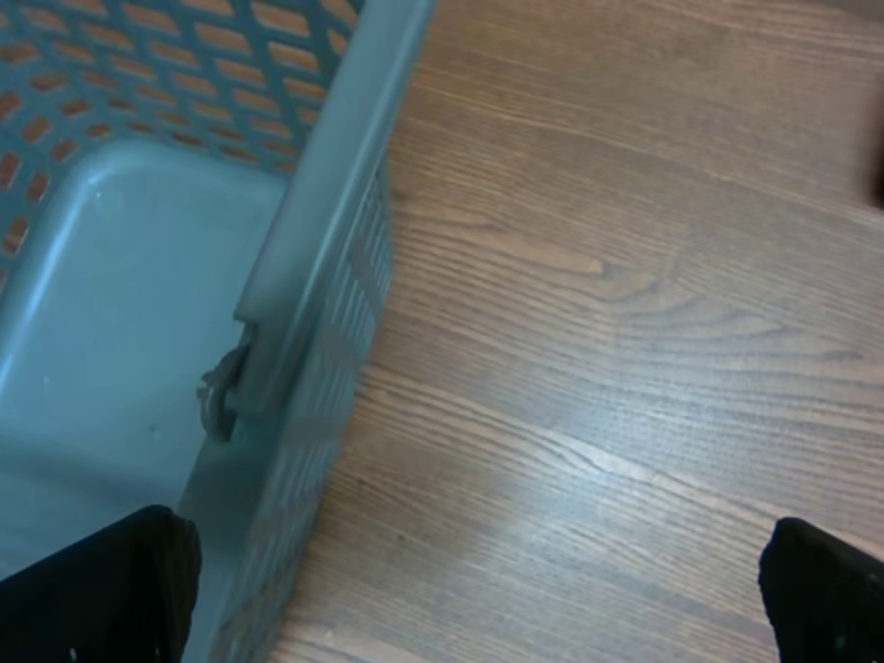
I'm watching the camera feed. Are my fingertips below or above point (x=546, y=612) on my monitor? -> above
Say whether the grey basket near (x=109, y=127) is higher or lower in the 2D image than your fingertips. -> higher
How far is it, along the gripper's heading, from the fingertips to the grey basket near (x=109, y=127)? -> 33.4 cm
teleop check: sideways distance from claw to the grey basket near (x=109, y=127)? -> left by 23.7 cm
